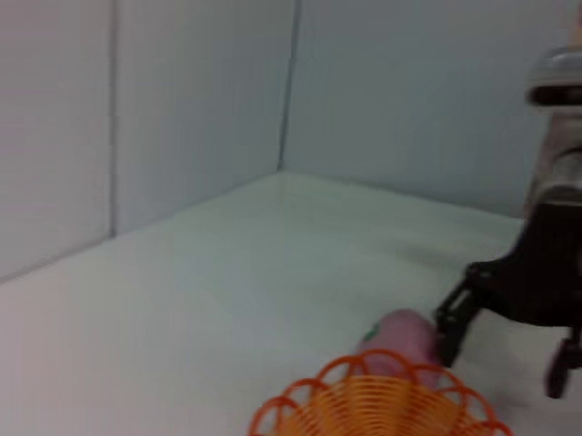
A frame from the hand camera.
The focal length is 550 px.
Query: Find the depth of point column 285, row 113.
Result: 1007mm
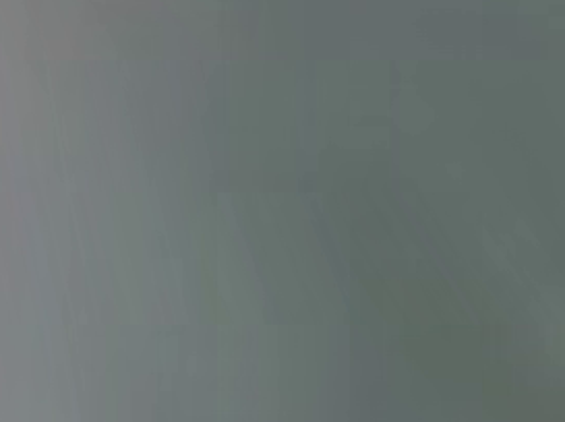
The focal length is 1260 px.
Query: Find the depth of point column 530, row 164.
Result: 271mm
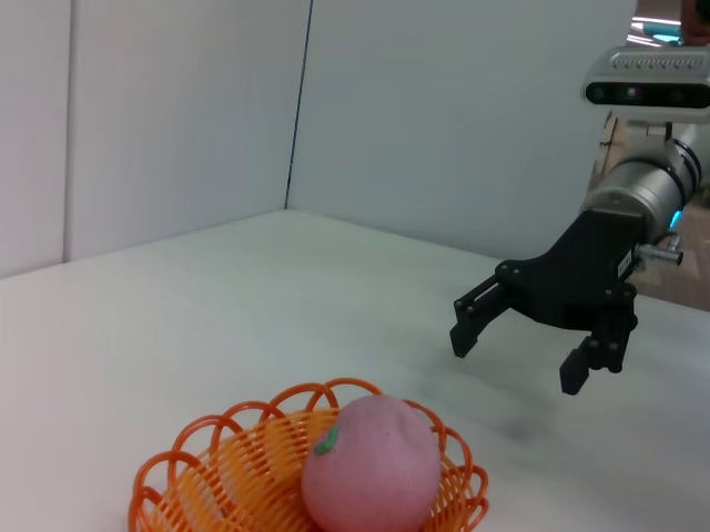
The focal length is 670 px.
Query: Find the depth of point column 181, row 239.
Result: 804mm
